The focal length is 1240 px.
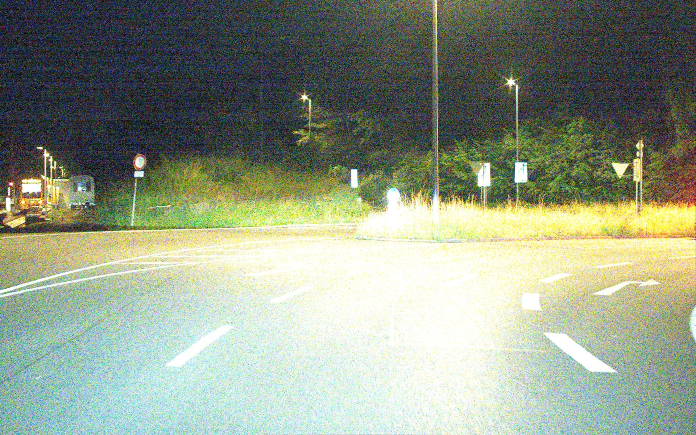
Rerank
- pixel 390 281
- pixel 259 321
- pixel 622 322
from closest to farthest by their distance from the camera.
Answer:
pixel 259 321 → pixel 622 322 → pixel 390 281

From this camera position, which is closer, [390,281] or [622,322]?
[622,322]

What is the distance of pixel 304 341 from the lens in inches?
493

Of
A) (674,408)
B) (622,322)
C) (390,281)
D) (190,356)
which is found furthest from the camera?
(390,281)

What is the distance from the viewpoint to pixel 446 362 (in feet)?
37.5

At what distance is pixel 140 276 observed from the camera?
20.4 meters

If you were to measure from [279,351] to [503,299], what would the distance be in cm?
743

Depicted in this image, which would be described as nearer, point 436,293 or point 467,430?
point 467,430

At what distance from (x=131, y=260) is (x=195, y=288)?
6.37m

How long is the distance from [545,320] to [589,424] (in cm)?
732

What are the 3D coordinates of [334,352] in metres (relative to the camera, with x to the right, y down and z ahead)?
(-0.11, 1.31, 11.74)

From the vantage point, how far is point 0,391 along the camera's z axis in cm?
921

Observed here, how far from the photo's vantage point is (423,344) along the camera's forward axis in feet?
41.3

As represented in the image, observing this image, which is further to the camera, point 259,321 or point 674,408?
point 259,321

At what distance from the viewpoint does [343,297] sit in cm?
1790

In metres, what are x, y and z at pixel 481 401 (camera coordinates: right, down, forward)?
(1.01, 1.39, 9.22)

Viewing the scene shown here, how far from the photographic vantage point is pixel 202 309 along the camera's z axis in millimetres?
15641

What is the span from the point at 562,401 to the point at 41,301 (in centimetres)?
862

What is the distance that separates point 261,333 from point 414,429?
5195mm

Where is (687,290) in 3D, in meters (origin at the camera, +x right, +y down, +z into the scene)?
(6.06, 1.37, 22.06)

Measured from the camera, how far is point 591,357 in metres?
12.0

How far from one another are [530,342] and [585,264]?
17080 mm

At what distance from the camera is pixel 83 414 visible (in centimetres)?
830
